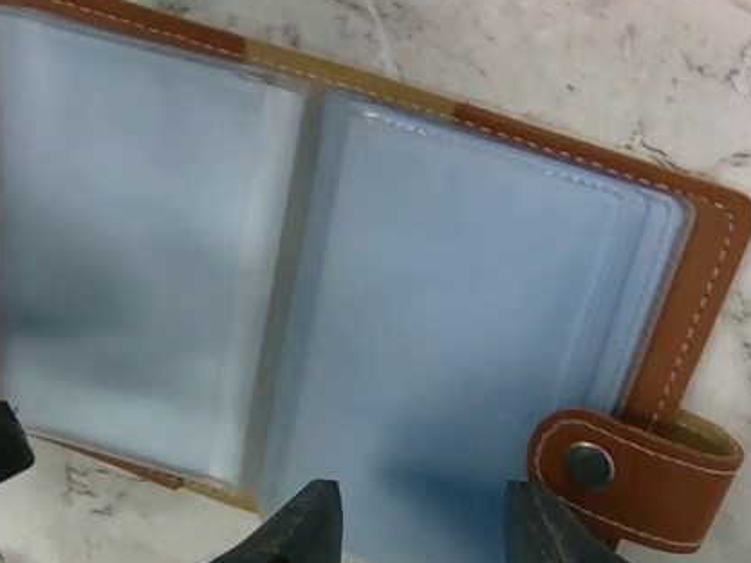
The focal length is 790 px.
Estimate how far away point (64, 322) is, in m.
0.178
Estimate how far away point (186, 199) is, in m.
0.161
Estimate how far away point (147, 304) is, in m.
0.171
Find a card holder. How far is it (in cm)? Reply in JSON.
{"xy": [329, 278], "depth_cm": 15.6}
